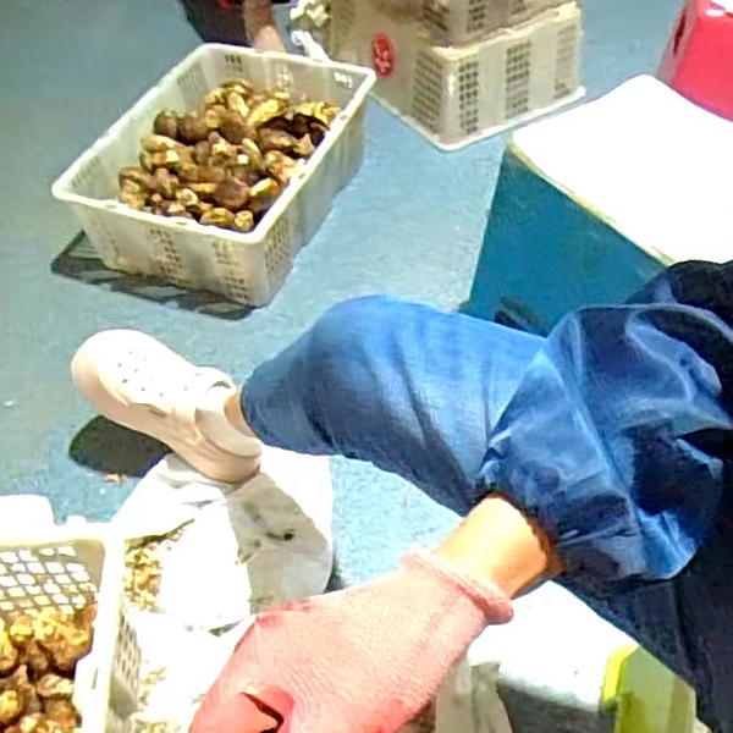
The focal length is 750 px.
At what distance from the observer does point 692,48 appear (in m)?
1.06

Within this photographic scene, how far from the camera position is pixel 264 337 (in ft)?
3.57

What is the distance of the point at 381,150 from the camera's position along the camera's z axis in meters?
1.34

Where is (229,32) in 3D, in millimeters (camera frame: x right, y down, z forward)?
(-418, -1015, 2270)

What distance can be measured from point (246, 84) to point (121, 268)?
0.41 metres

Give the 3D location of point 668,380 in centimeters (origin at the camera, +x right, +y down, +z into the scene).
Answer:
(13.9, 0.6, 34.2)

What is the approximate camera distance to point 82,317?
43.22 inches

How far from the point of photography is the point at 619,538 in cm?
31.6

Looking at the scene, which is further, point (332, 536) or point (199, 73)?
point (199, 73)

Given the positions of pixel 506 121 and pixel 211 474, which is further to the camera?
pixel 506 121

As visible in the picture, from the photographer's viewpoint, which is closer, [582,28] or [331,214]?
[331,214]

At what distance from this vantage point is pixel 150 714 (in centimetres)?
73.5

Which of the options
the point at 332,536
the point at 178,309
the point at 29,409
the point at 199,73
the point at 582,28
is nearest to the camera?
the point at 332,536

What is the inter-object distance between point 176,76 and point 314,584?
909 mm

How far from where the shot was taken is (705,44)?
1049 millimetres

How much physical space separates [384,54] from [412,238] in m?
0.49

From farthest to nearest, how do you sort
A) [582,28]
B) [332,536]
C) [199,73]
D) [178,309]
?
[582,28], [199,73], [178,309], [332,536]

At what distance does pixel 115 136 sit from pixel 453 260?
1.809ft

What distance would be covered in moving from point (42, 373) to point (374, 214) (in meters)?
0.57

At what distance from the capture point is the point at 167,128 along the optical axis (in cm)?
119.9

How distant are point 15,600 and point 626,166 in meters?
0.84

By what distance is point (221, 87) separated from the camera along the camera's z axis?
1272 millimetres

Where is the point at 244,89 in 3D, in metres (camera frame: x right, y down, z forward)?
(-0.210, -0.479, 1.292)
